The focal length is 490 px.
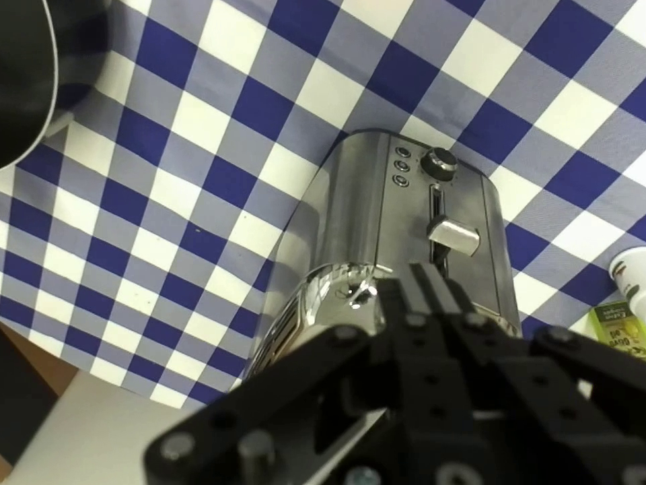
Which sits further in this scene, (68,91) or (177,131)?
(177,131)

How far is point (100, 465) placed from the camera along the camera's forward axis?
0.937 meters

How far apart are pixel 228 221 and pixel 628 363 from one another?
0.415 m

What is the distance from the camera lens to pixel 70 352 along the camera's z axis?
657mm

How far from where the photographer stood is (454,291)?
14.9cm

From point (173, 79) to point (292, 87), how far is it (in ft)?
0.331

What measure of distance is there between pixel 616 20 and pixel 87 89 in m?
0.401

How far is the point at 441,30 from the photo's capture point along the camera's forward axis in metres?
0.359

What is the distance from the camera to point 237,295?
54.8 cm

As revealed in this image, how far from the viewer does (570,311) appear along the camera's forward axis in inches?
19.45

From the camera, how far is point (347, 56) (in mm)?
379

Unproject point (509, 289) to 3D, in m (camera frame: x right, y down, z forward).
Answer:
(0.118, 0.030, 0.312)

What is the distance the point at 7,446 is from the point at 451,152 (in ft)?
3.360

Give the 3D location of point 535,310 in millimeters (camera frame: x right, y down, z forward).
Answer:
(215, 69, 500)

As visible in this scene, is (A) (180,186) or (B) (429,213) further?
(A) (180,186)

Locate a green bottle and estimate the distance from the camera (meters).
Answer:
(626, 331), 0.451 meters

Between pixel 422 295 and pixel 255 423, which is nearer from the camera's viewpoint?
pixel 255 423

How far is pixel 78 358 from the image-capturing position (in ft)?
2.173
